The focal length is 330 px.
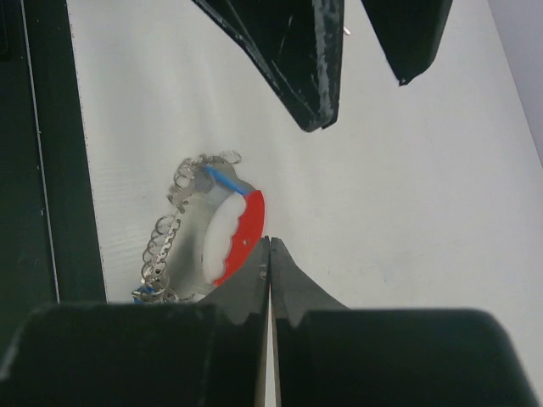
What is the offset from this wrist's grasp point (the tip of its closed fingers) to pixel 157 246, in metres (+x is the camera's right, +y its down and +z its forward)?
(-0.106, 0.018, 0.159)

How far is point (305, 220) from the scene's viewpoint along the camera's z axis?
1.229 feet

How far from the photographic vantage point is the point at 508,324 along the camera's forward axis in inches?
18.38

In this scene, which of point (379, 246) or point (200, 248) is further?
point (379, 246)

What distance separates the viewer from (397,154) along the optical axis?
0.450 m

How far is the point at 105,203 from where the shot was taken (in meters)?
0.300

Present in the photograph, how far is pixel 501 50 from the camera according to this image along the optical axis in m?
0.600

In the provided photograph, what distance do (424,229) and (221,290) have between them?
1.360 ft

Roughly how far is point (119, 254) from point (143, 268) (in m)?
0.025

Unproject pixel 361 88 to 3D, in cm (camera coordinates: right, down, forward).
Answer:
(12.2, -16.3, 45.0)

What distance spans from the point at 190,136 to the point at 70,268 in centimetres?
16.5

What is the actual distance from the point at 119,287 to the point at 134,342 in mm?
292

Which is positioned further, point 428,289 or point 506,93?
point 506,93

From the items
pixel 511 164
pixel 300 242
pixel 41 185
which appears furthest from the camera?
pixel 511 164

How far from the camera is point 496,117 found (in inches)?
21.77

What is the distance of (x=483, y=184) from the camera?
0.506 meters

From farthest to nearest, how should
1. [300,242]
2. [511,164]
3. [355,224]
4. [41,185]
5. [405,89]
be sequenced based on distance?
[511,164], [405,89], [355,224], [300,242], [41,185]

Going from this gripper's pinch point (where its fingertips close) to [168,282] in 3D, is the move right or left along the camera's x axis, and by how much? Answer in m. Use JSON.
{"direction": "left", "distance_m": 0.095}

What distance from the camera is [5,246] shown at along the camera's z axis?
262 mm

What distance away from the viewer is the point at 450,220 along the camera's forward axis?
0.464 meters

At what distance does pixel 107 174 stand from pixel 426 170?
0.404 meters

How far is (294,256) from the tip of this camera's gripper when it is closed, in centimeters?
21.5

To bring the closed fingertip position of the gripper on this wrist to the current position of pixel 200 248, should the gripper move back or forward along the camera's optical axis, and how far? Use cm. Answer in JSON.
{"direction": "forward", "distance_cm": 17.4}

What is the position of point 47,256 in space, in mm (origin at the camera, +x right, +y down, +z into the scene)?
(-187, 41, 274)

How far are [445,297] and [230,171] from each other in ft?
1.064

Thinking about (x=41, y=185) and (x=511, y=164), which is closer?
(x=41, y=185)

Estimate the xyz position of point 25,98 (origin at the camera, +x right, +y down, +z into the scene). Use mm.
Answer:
(-218, -97, 290)
